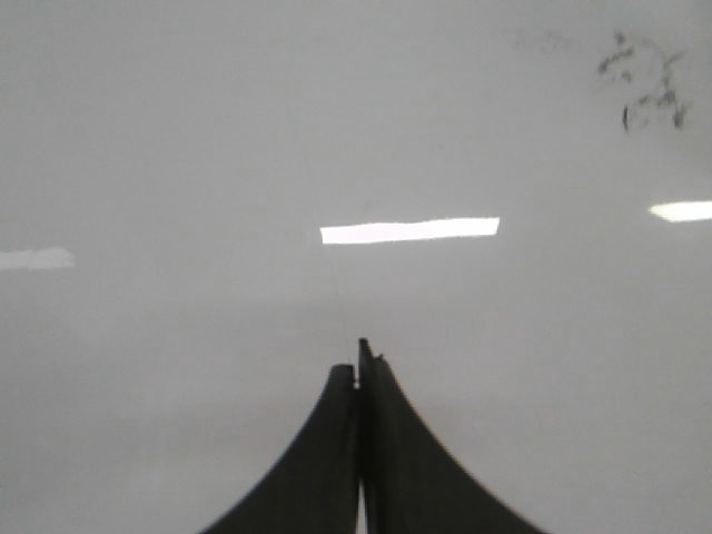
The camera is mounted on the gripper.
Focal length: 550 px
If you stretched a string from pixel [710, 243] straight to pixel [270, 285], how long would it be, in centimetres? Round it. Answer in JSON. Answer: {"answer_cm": 27}
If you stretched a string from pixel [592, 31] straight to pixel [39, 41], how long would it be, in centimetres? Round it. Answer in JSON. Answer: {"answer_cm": 34}
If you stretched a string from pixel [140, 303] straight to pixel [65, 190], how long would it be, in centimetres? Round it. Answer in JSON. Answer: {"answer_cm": 9}
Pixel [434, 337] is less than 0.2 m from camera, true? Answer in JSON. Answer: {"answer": false}
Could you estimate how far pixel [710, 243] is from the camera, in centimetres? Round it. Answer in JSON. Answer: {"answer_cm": 33}
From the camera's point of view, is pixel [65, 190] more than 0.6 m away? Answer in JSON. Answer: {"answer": false}
